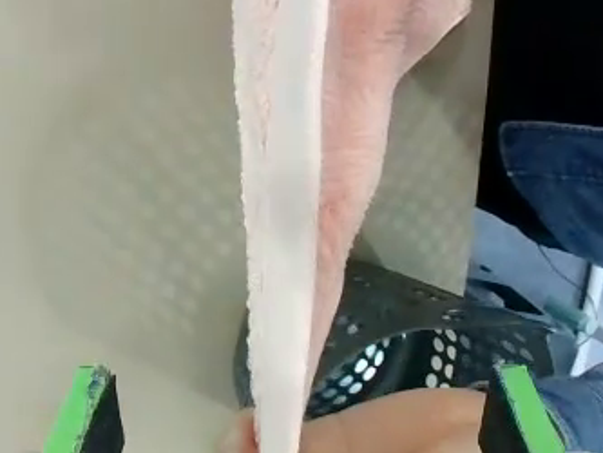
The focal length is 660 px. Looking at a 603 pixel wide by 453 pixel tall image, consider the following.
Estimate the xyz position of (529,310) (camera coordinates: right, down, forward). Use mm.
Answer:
(562, 208, 1544)

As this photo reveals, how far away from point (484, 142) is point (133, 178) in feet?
1.179

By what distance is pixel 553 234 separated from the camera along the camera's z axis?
2.063 ft

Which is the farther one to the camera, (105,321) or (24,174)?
(105,321)

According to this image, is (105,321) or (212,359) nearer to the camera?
(105,321)

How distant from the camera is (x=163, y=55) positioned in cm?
51.2

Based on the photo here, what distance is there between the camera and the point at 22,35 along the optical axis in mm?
468

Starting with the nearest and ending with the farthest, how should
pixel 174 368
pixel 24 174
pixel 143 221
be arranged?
pixel 24 174, pixel 143 221, pixel 174 368

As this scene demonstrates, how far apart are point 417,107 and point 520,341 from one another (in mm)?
245

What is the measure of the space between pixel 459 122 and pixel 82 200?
36.0 cm

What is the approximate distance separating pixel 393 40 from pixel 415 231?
0.240 metres

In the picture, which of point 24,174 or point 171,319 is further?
point 171,319

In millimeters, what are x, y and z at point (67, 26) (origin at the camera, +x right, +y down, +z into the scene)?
(-183, -157, 479)

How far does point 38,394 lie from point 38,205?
17.3 cm

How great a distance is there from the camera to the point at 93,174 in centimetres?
51.6

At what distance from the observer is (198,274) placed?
0.569m

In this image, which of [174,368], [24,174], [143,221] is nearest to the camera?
[24,174]

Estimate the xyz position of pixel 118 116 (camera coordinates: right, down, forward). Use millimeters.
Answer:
(-147, -88, 511)

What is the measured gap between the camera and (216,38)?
523mm

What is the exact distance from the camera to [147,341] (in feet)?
1.863

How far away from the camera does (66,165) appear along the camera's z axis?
1.659 ft

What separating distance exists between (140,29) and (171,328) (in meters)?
0.260

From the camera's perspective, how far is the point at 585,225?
1.800ft
